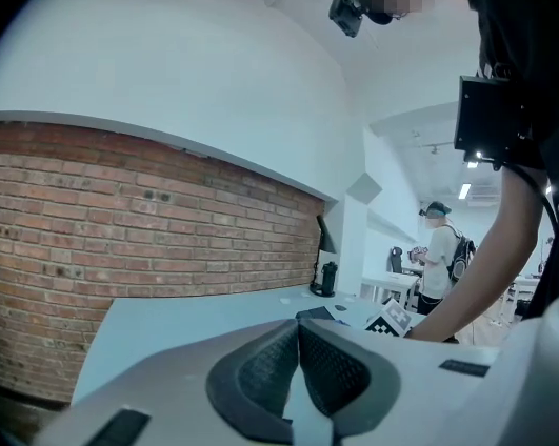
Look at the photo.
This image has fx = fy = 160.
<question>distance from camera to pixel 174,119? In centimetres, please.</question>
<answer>~53 cm</answer>
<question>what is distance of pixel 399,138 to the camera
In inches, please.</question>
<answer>~92 in</answer>
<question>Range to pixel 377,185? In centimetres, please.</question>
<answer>~114 cm</answer>
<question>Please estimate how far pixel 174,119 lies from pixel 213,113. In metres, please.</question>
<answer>~0.17 m</answer>
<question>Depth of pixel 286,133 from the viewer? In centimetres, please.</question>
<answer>~86 cm</answer>
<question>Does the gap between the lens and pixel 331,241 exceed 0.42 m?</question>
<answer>yes</answer>
